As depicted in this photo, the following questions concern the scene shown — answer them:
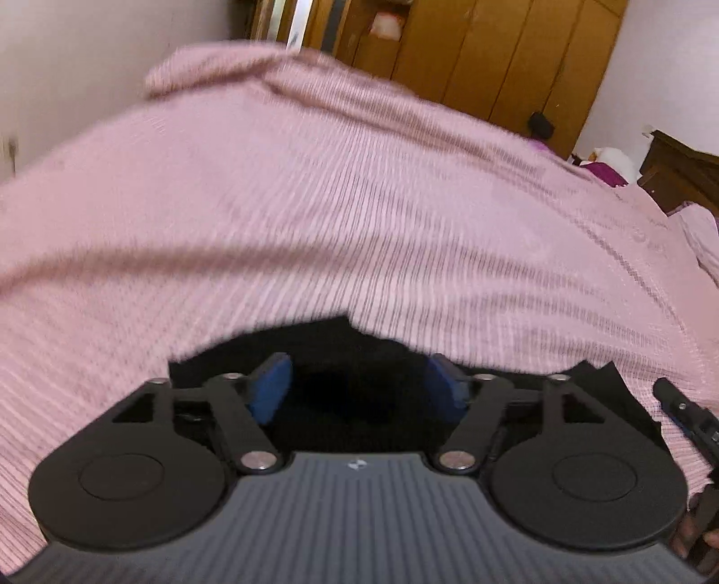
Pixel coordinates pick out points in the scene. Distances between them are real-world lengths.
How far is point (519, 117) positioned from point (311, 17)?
1.98 meters

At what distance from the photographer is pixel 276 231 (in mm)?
287

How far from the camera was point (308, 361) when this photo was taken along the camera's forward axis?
20.6 centimetres

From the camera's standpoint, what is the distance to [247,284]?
0.26 metres

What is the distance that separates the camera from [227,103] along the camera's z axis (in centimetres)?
60.5

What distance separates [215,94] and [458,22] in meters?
2.29

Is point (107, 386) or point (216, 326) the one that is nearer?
point (107, 386)

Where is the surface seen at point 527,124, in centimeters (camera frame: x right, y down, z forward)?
(137.8, -133.0, 234.5)

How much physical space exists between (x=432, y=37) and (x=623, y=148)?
165.5cm

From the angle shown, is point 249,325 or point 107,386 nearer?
point 107,386

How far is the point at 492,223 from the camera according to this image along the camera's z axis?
45.5 cm

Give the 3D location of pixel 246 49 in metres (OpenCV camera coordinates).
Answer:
(-0.315, -0.638, 0.715)

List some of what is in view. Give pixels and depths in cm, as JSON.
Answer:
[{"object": "black garment", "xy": [341, 390], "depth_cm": 20.0}, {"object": "pink bedspread", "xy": [359, 203], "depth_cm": 39.6}]

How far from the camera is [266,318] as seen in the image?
0.781ft

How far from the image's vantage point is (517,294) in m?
0.34

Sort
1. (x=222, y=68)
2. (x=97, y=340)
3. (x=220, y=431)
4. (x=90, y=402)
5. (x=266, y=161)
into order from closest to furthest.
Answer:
(x=220, y=431)
(x=90, y=402)
(x=97, y=340)
(x=266, y=161)
(x=222, y=68)

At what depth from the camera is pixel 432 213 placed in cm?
43.0

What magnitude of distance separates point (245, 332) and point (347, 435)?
97 mm
